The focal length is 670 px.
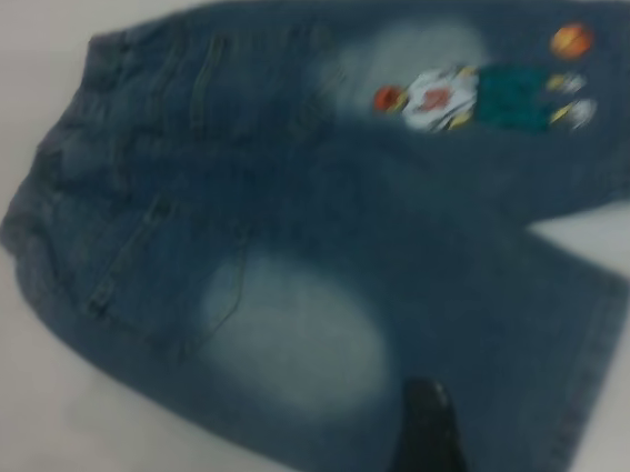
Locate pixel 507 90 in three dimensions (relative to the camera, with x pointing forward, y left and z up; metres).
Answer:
(0.503, -0.142, 0.108)

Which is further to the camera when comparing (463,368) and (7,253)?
(7,253)

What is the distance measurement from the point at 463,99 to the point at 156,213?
26.0cm

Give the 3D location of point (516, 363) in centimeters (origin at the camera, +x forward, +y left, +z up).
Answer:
(41.1, -12.2, -7.8)

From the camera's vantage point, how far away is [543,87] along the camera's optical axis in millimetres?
495

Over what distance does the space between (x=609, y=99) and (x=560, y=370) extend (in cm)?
19.9

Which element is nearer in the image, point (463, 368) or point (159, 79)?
point (463, 368)

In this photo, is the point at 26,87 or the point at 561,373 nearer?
the point at 561,373

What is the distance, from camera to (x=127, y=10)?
69.7 cm

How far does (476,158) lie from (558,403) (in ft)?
0.59

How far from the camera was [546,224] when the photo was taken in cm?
44.9

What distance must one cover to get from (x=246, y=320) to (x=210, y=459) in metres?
0.10

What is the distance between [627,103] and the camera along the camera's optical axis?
46.9cm

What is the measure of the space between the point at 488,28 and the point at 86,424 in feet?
1.40

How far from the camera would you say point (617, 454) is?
375 mm

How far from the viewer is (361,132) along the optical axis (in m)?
0.53

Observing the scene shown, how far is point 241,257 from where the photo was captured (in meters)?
0.51

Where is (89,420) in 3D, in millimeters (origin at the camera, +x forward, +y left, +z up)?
(497, 164, -135)

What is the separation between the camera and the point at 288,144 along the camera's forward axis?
1.772ft

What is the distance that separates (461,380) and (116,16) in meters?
0.51

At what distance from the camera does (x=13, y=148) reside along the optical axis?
2.143 ft
